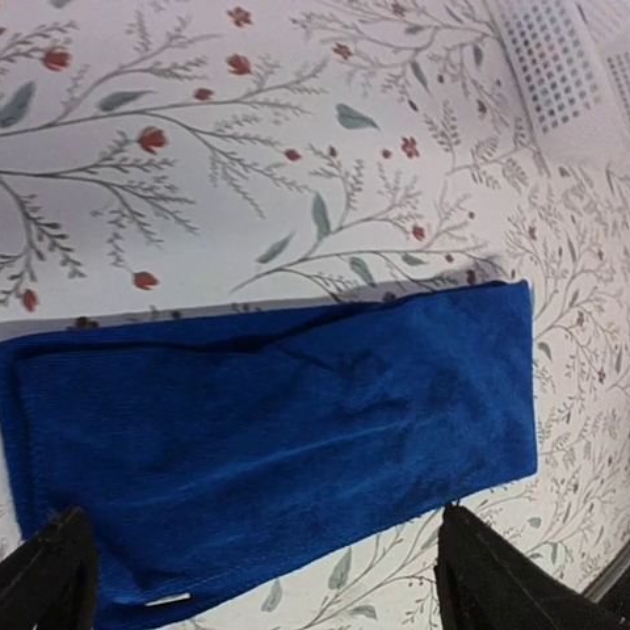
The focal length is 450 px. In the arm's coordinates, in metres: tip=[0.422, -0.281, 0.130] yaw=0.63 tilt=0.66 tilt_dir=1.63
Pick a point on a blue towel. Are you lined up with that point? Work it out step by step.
Blue towel: pixel (232, 446)
Where the gripper would land if it went straight down: (173, 442)
Gap right in the image: about 0.028 m
Gap up in the image: about -0.003 m
Image right, in the arm's axes = (cos(yaw), sin(yaw)) = (cos(0.63), sin(0.63)) = (0.808, 0.589)
Image up, in the arm's axes = (-sin(yaw), cos(yaw)) = (-0.589, 0.808)
Move = gap right * image right + gap up * image up = 0.028 * (0.808, 0.589) + (-0.003) * (-0.589, 0.808) = (0.024, 0.014) m
New position = tip + move = (0.422, -0.281) + (0.024, 0.014) = (0.446, -0.267) m
Length of the move = sqrt(0.024^2 + 0.014^2) = 0.028 m
Lined up (within 0.02 m)? 0.028 >= 0.02, so no
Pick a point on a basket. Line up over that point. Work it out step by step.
Basket: pixel (600, 85)
Where the gripper would land if it went straight down: (173, 442)
Gap right in the image: about 0.280 m
Gap up in the image: about 0.231 m
Image right, in the arm's axes = (cos(yaw), sin(yaw)) = (cos(0.63), sin(0.63)) = (0.808, 0.589)
Image up, in the arm's axes = (-sin(yaw), cos(yaw)) = (-0.589, 0.808)
Move = gap right * image right + gap up * image up = 0.280 * (0.808, 0.589) + 0.231 * (-0.589, 0.808) = (0.090, 0.352) m
New position = tip + move = (0.422, -0.281) + (0.090, 0.352) = (0.512, 0.071) m
Length of the move = sqrt(0.090^2 + 0.352^2) = 0.363 m
Lined up before the move (within 0.02 m)? 0.363 >= 0.02, so no
